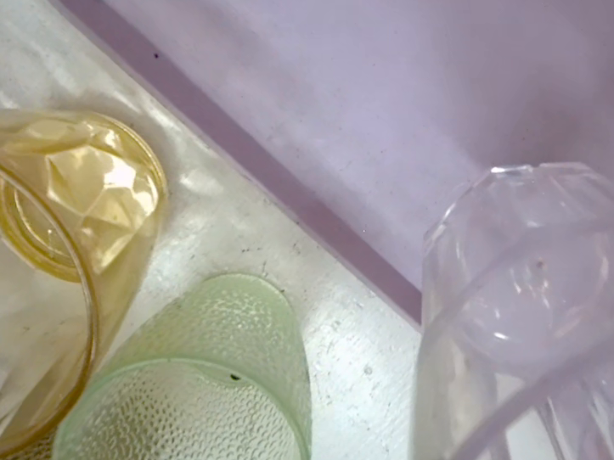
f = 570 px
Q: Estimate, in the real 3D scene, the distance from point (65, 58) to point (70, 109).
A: 0.7 inches.
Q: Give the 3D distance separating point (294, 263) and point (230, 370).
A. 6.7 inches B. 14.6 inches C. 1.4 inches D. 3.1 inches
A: D
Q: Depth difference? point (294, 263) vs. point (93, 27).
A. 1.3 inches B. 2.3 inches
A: A
